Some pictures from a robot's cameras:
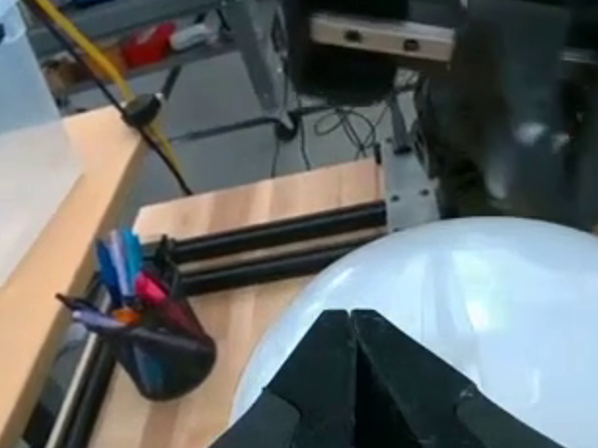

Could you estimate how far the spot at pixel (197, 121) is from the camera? 2.812 metres
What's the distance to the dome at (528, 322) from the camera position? 0.118 metres
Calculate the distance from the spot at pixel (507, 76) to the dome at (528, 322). 0.097 metres
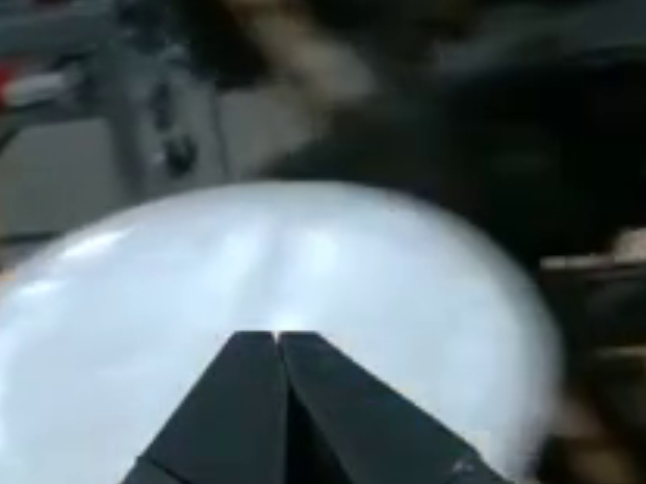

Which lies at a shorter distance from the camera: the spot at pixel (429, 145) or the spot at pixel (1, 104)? the spot at pixel (429, 145)
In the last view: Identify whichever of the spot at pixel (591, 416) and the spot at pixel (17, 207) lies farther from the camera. the spot at pixel (17, 207)
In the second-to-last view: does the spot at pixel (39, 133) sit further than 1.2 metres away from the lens nope
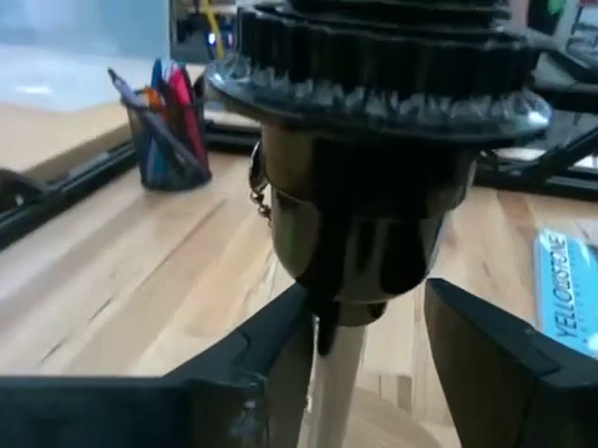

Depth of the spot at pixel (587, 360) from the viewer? 0.060 metres
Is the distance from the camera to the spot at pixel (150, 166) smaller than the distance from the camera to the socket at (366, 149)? nope
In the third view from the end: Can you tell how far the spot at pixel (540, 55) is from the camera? 0.191 metres
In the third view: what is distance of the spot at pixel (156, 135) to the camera 0.443 metres
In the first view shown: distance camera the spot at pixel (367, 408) 0.084 metres
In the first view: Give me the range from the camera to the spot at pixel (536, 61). 0.191 metres
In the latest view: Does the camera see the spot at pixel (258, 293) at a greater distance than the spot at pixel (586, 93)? nope
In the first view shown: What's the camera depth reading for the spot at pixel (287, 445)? 0.061 metres
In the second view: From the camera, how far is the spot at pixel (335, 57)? 0.263 metres
